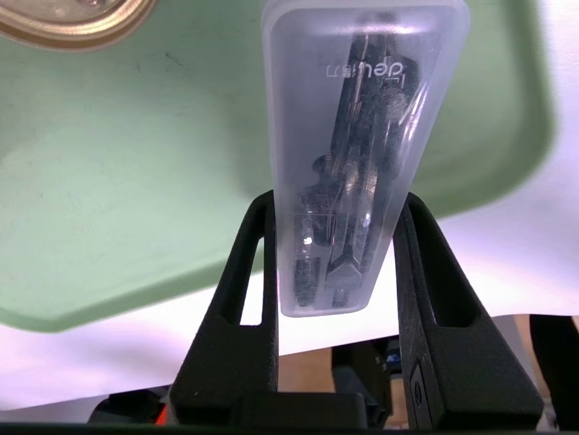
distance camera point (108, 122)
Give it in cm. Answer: 16.4 centimeters
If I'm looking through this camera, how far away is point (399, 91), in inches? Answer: 3.2 inches
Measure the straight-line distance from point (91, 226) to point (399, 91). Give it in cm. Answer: 19.4 centimeters
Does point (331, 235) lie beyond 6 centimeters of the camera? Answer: yes
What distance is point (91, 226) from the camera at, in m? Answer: 0.219 meters
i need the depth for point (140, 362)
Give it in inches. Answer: 15.3 inches
